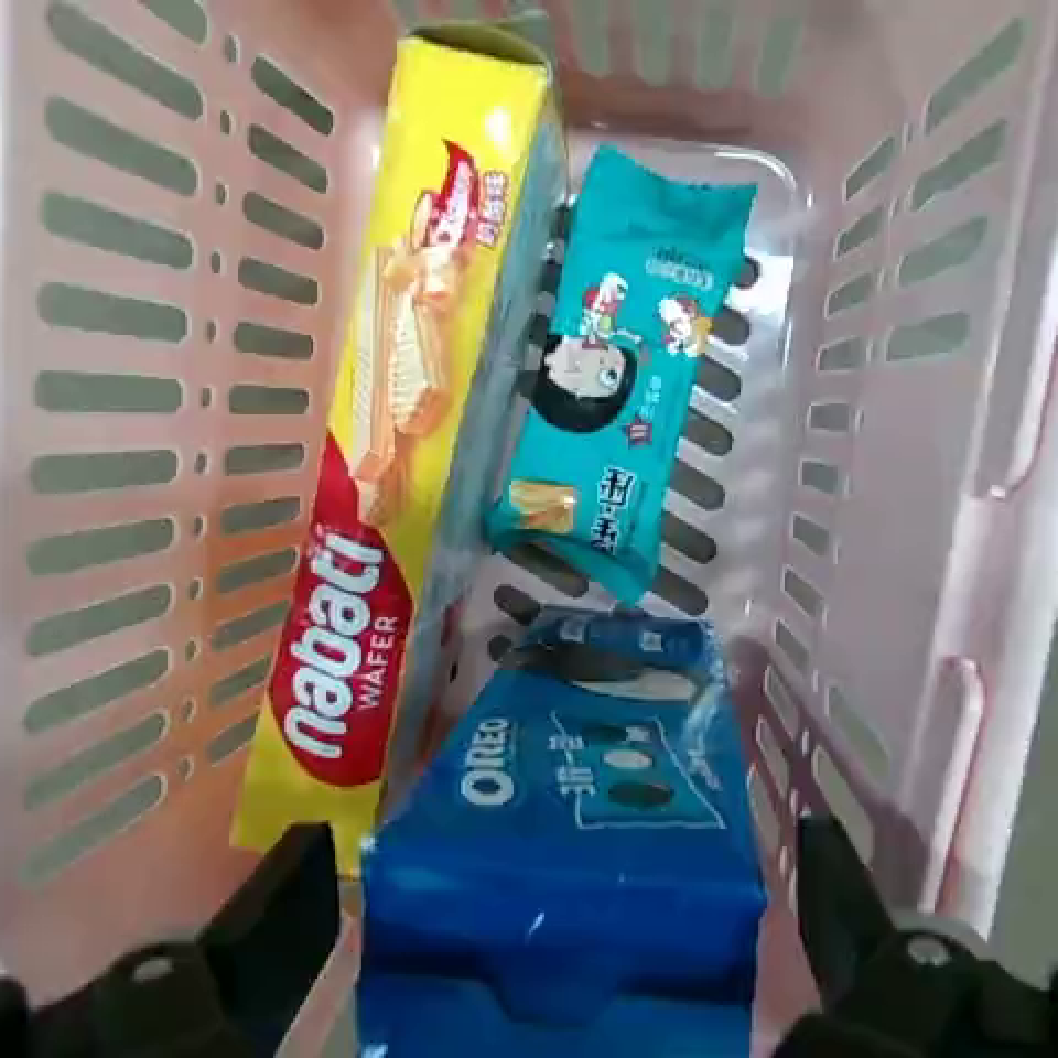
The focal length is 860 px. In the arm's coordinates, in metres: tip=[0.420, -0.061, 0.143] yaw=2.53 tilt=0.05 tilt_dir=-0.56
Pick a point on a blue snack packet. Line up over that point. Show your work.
Blue snack packet: at (576, 851)
Going straight down, the gripper lands at: (573, 831)
Offset right in the picture ≈ 0.004 m
Offset up in the picture ≈ 0.010 m, ignoring height (the point only appears below the landing spot because of the viewpoint)
Picture right, in the arm's axes = (cos(yaw), sin(yaw)) = (cos(2.53), sin(2.53)) = (-0.819, 0.574)
Picture up, in the arm's axes = (-sin(yaw), cos(yaw)) = (-0.574, -0.819)
Move = offset right × picture right + offset up × picture up = 0.004 × (-0.819, 0.574) + 0.010 × (-0.574, -0.819) = (-0.009, -0.006) m
Goal = tip + move = (0.420, -0.061) + (-0.009, -0.006) = (0.411, -0.067) m
Distance to move = √((-0.009)² + (-0.006)²) = 0.011 m
Lined up before the move (within 0.02 m)? 0.011 < 0.02, so yes
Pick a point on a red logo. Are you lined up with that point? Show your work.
Red logo: at (344, 640)
Going straight down, the gripper lands at: (573, 831)
Offset right in the picture ≈ -0.057 m
Offset up in the picture ≈ 0.025 m
Picture right, in the arm's axes = (cos(yaw), sin(yaw)) = (cos(2.53), sin(2.53)) = (-0.819, 0.574)
Picture up, in the arm's axes = (-sin(yaw), cos(yaw)) = (-0.574, -0.819)
Move = offset right × picture right + offset up × picture up = -0.057 × (-0.819, 0.574) + 0.025 × (-0.574, -0.819) = (0.032, -0.053) m
Goal = tip + move = (0.420, -0.061) + (0.032, -0.053) = (0.452, -0.114) m
Distance to move = √(0.032² + (-0.053)²) = 0.062 m
Lined up (within 0.02 m)? 0.062 ≥ 0.02, so no
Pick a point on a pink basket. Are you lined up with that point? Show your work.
Pink basket: at (1017, 397)
Going straight down, the gripper lands at: (573, 831)
Offset right in the picture ≈ 0.073 m
Offset up in the picture ≈ 0.078 m
Picture right, in the arm's axes = (cos(yaw), sin(yaw)) = (cos(2.53), sin(2.53)) = (-0.819, 0.574)
Picture up, in the arm's axes = (-sin(yaw), cos(yaw)) = (-0.574, -0.819)
Move = offset right × picture right + offset up × picture up = 0.073 × (-0.819, 0.574) + 0.078 × (-0.574, -0.819) = (-0.105, -0.022) m
Goal = tip + move = (0.420, -0.061) + (-0.105, -0.022) = (0.315, -0.083) m
Distance to move = √((-0.105)² + (-0.022)²) = 0.107 m
Lined up (within 0.02 m)? 0.107 ≥ 0.02, so no
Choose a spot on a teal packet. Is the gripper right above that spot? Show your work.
Teal packet: at (622, 373)
Going straight down, the gripper lands at: (573, 831)
Offset right in the picture ≈ 0.005 m
Offset up in the picture ≈ 0.089 m
Picture right, in the arm's axes = (cos(yaw), sin(yaw)) = (cos(2.53), sin(2.53)) = (-0.819, 0.574)
Picture up, in the arm's axes = (-sin(yaw), cos(yaw)) = (-0.574, -0.819)
Move = offset right × picture right + offset up × picture up = 0.005 × (-0.819, 0.574) + 0.089 × (-0.574, -0.819) = (-0.055, -0.070) m
Goal = tip + move = (0.420, -0.061) + (-0.055, -0.070) = (0.365, -0.131) m
Distance to move = √((-0.055)² + (-0.070)²) = 0.089 m
Lined up (within 0.02 m)? 0.089 ≥ 0.02, so no
